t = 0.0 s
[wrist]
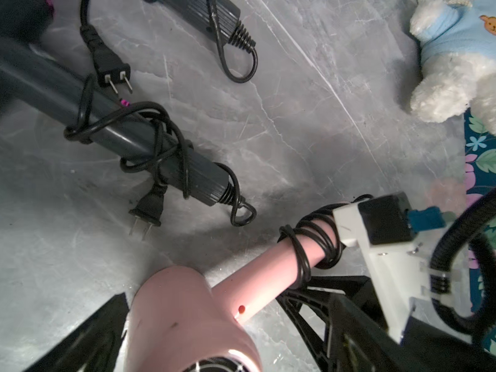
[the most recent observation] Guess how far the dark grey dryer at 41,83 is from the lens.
About 11.7cm

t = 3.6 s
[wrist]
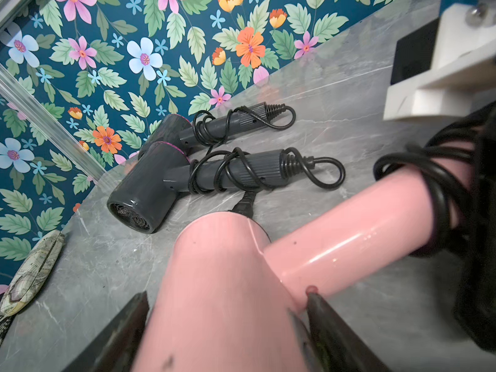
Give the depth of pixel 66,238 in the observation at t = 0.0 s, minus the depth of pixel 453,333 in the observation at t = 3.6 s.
4.6cm

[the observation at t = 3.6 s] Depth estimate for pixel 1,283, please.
About 38.0cm

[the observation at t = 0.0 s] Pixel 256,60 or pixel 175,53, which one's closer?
Pixel 175,53

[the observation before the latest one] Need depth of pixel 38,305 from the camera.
About 14.1cm

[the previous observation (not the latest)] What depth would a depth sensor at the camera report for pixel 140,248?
About 17.6cm

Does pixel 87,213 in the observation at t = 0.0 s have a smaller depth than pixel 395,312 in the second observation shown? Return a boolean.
False

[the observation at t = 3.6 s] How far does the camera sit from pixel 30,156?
About 51.3cm

